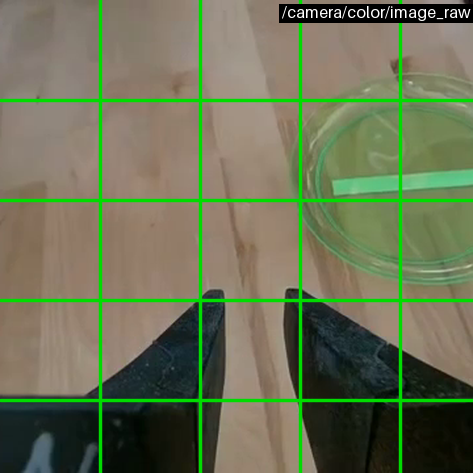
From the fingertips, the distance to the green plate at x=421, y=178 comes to 217 millimeters.
